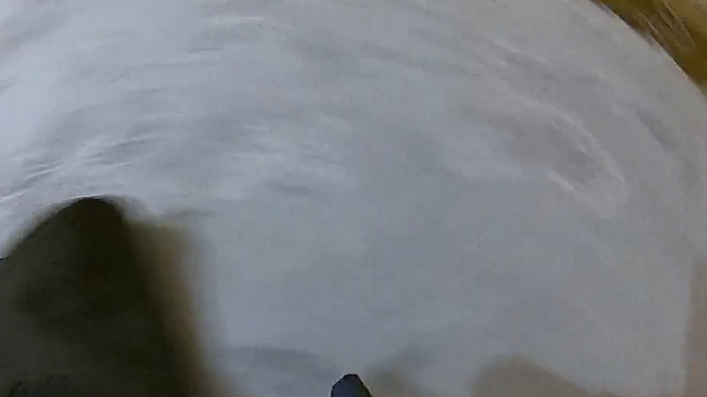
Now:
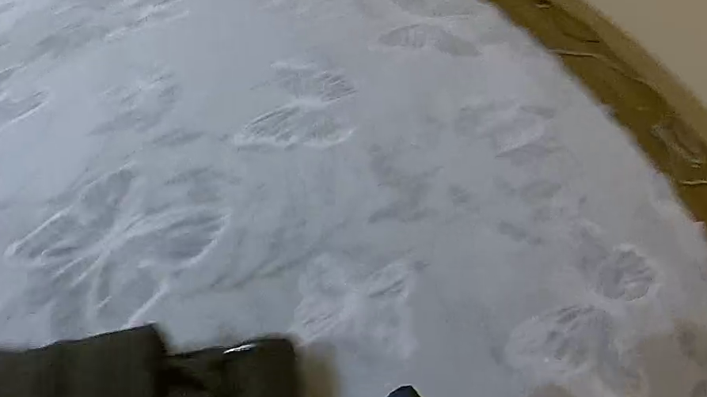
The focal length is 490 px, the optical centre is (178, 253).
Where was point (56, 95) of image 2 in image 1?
[23, 75]
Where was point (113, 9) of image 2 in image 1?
[69, 0]
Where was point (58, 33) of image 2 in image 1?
[24, 31]
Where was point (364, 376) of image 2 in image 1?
[287, 208]
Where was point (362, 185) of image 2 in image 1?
[278, 67]
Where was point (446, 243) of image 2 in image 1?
[361, 91]
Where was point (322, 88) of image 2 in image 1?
[244, 7]
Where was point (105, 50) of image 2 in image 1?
[63, 31]
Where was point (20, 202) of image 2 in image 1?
out of view
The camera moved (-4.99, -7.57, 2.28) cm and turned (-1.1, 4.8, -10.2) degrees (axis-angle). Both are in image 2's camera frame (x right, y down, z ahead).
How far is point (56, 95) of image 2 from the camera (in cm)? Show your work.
In image 1: (23, 75)
Lens distortion: too large to triangulate
Depth ≈ 42.4 cm
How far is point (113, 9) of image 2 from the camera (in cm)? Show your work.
In image 1: (69, 0)
Lens distortion: too large to triangulate
Depth ≈ 52.6 cm
